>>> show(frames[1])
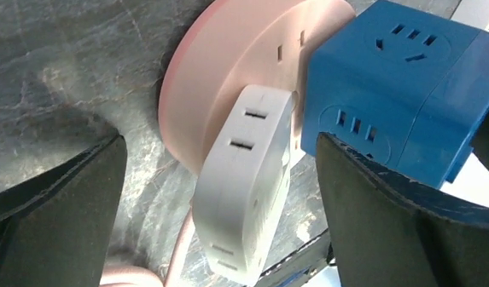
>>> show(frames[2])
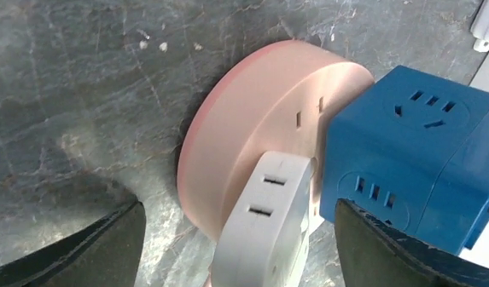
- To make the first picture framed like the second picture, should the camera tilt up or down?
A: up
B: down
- A
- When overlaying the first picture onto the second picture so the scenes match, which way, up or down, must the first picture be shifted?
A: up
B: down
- B
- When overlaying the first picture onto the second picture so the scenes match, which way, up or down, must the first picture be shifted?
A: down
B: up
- A
